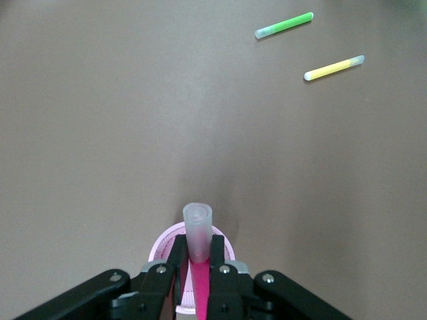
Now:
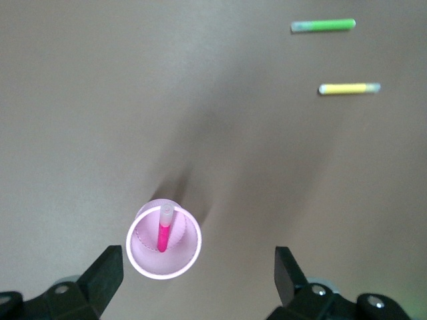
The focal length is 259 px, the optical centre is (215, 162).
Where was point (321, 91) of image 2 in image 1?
[307, 79]
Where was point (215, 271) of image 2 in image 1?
hidden
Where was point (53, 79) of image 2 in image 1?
[49, 145]
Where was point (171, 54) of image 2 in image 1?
[152, 91]
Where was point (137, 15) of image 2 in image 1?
[114, 69]
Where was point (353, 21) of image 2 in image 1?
[311, 13]
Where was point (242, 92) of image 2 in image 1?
[231, 103]
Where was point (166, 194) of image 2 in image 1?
hidden
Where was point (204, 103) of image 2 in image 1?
[197, 123]
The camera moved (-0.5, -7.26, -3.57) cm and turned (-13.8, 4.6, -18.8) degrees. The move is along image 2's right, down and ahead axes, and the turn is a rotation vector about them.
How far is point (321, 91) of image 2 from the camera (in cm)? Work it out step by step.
In image 1: (307, 79)
Lens distortion: small
Corrected for the turn = (307, 79) rotated by (13.8, -4.6, 18.8) degrees = (326, 43)
Disparity in y = 43 - 91 = -48 px
Pixels from centre = 43 - 162 = -119 px
Depth = (focal length * move down - pixels from centre * move ahead) / disparity = (259 * (-7.26) - (-119) * (-3.57)) / (-48) = (-1880.34 - 424.83) / (-48) = -2305.17 / (-48) = 48.0 cm
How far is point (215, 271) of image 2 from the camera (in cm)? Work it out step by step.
In image 1: hidden, so can't triangulate
Estimated depth ~ 42.7 cm
